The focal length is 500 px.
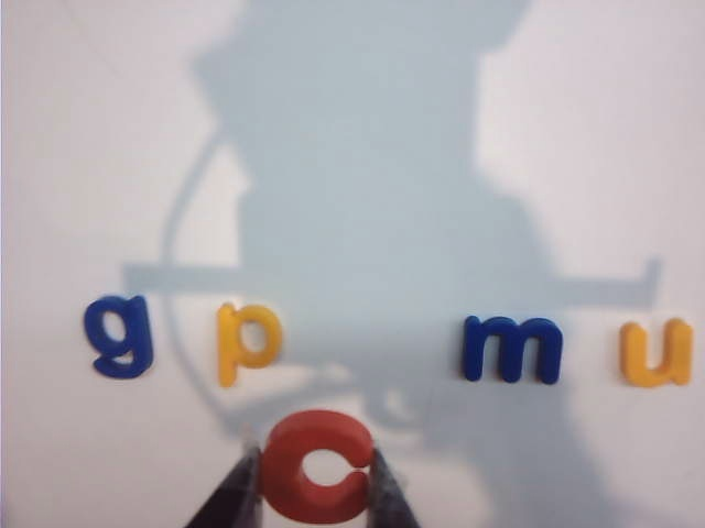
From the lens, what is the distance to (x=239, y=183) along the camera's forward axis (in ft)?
0.568

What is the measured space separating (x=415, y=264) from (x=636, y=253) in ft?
0.243

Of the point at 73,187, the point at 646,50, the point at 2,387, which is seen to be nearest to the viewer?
the point at 646,50

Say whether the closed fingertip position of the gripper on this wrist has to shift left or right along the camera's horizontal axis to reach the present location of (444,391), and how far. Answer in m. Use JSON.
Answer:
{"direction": "right", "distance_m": 0.041}

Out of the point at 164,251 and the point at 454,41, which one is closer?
the point at 454,41

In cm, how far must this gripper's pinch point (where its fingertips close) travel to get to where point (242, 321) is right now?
9.6

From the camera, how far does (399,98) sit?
0.532 ft

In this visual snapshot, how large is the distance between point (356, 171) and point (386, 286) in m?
0.042

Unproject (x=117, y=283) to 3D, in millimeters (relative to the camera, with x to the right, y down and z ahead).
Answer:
(-89, 8, 186)

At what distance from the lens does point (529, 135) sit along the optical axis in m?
0.163

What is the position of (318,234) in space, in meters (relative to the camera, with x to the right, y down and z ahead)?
(-0.014, -0.010, 0.176)

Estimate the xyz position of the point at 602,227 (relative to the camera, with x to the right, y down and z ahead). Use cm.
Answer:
(8.2, -1.2, 16.9)

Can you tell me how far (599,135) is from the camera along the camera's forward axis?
0.161m

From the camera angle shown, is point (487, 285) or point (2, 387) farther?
point (2, 387)

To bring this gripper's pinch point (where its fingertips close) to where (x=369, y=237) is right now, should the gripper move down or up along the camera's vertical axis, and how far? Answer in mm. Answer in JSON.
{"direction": "up", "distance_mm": 46}

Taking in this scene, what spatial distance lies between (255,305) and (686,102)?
0.517ft

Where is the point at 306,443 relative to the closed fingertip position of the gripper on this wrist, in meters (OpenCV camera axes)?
(-0.001, -0.003, 0.000)

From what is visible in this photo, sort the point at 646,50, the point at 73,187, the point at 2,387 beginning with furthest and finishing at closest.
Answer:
the point at 2,387 → the point at 73,187 → the point at 646,50

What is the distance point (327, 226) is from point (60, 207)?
0.096 metres

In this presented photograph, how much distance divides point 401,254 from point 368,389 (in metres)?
0.055

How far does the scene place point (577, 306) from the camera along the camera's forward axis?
0.177 meters

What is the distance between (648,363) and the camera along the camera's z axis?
17.9 centimetres

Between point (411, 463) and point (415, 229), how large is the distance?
94mm

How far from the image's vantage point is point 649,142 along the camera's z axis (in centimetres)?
16.1

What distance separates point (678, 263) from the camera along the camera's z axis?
0.559 ft

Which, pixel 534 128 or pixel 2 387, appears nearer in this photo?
pixel 534 128

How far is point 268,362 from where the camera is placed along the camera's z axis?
18.7cm
